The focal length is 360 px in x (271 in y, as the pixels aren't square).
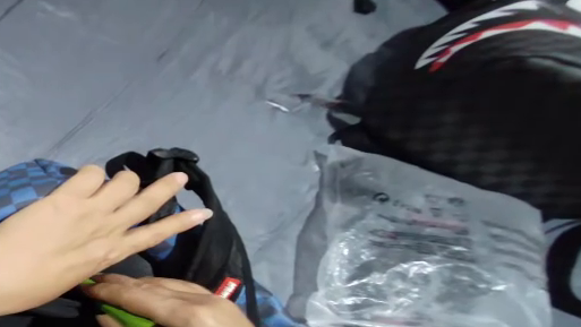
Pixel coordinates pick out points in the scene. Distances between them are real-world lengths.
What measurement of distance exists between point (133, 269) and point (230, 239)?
0.078 meters

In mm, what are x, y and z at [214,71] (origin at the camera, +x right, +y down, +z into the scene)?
(-94, -199, 701)

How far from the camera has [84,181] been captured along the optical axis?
8.40 inches

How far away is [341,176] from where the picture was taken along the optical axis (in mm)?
642

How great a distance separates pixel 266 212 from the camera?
566 mm

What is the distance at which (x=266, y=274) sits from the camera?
0.500 m

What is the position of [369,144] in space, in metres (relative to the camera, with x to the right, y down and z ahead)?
(0.095, -0.031, 0.715)

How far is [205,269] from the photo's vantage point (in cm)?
29.8

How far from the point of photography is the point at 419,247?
575 millimetres

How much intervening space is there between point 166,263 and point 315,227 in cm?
30.7

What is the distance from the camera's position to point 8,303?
14.1 cm

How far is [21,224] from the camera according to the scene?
0.169 meters

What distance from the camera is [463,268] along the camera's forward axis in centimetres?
57.3

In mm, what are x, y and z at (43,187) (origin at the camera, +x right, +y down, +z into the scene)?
(-121, 7, 204)

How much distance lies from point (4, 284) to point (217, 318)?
0.116 meters
